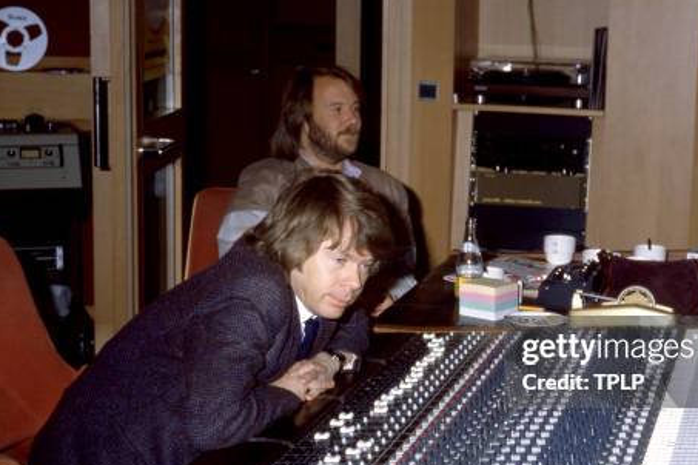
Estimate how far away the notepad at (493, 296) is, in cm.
253.9
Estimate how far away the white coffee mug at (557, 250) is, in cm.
319.3
